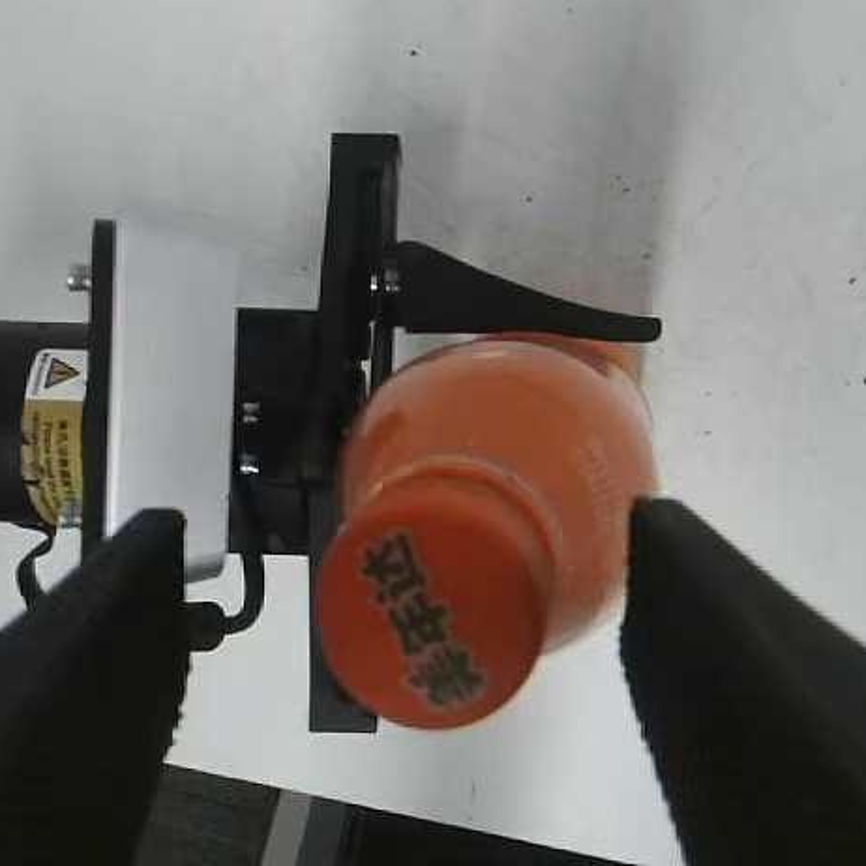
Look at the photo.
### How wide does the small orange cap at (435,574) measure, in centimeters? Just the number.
2.7

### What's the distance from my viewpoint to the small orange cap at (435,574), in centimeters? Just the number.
10.7

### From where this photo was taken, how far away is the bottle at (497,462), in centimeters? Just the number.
13.3

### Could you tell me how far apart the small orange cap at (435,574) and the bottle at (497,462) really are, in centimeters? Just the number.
2.9

